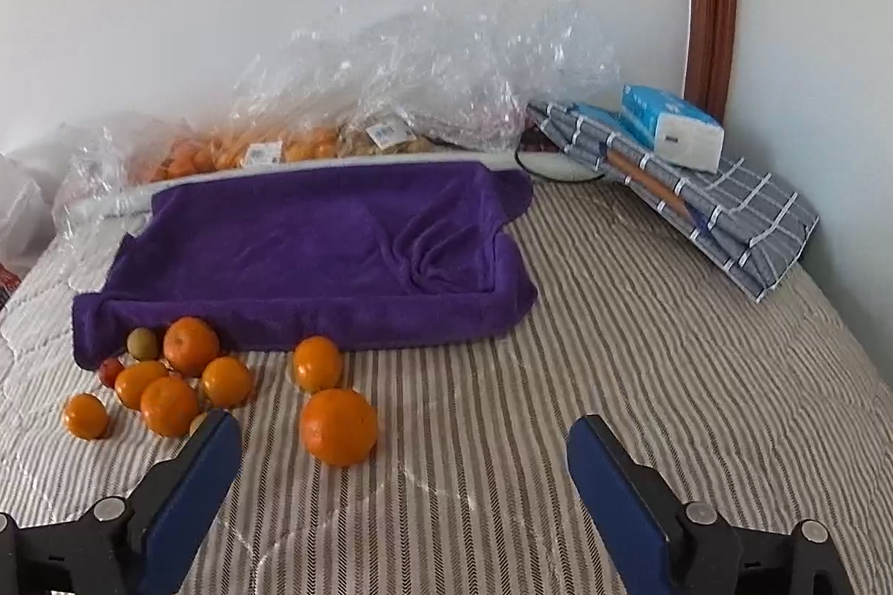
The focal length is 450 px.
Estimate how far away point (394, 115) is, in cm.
50.1
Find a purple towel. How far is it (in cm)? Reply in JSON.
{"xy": [384, 255], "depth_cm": 36.7}
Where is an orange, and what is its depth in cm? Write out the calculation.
Pixel: (339, 423)
Endpoints: (299, 427), (377, 427)
Span in pixels = 377 - 299 = 78 px
True span ~ 4.2 cm
Distance from the camera = focal length * true span / span in pixels = 450 * 4.2 / 78 = 24.2 cm
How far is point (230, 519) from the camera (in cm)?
21.5
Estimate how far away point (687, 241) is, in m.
0.376
